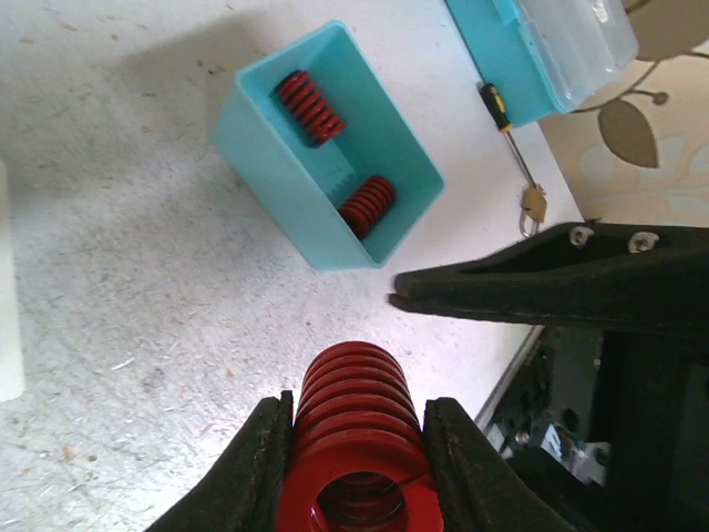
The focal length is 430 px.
Farther one, pixel column 476, row 341 or pixel column 351, row 285?
(A) pixel column 351, row 285 (B) pixel column 476, row 341
(B) pixel column 476, row 341
Which of pixel column 144, row 258 and pixel column 310, row 120 is the camera farther from?
(A) pixel column 144, row 258 (B) pixel column 310, row 120
(B) pixel column 310, row 120
Based on this photo, what's the distance between pixel column 351, row 285 and pixel column 476, row 341?
(A) 11.1 cm (B) 16.4 cm
(B) 16.4 cm
Depth reading at pixel column 112, row 447?
(A) 7.2 cm (B) 23.3 cm (C) 12.9 cm (D) 42.1 cm
(B) 23.3 cm
What's the distance to pixel column 161, row 318 from the camera position?
(A) 26.0 cm (B) 14.0 cm
(A) 26.0 cm
Based on this photo, what's the distance between pixel column 144, row 258 and pixel column 161, row 318?
(A) 3.8 cm (B) 1.8 cm (C) 2.6 cm
(A) 3.8 cm
